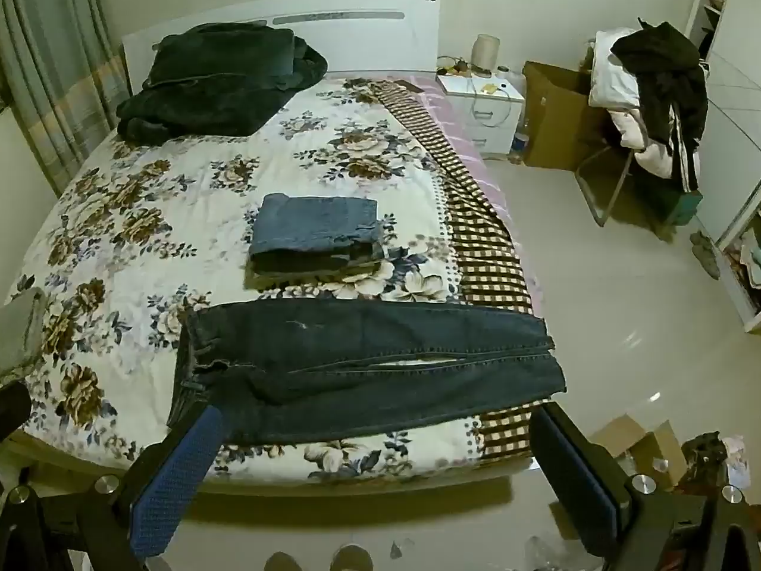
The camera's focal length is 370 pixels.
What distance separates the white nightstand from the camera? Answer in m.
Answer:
about 1.8 m
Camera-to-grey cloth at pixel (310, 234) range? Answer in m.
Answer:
about 0.8 m
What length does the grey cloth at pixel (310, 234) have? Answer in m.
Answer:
about 0.3 m
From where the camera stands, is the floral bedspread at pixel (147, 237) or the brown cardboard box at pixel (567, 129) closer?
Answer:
the floral bedspread
